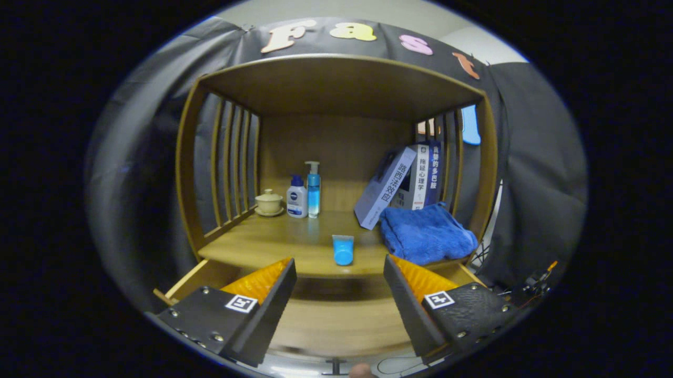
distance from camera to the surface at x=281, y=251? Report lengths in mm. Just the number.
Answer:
300
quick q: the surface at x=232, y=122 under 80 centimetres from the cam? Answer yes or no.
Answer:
yes
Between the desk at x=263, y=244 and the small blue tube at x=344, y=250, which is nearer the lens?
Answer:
small blue tube
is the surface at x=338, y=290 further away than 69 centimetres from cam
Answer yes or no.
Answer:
no
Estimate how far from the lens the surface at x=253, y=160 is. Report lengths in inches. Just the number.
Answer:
19.7
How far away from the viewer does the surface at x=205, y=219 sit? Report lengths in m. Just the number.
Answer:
0.557
